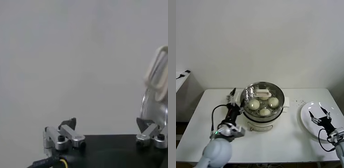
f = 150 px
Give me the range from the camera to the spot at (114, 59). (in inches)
22.0 in

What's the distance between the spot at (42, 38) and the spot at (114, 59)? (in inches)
11.0 in

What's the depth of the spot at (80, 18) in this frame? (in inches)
22.5 in

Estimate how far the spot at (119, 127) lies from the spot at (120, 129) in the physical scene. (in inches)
0.4 in

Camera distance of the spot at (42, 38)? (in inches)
22.8 in

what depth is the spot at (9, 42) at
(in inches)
23.1 in

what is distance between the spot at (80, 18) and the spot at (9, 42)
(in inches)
11.0 in

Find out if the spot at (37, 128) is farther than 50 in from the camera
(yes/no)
no

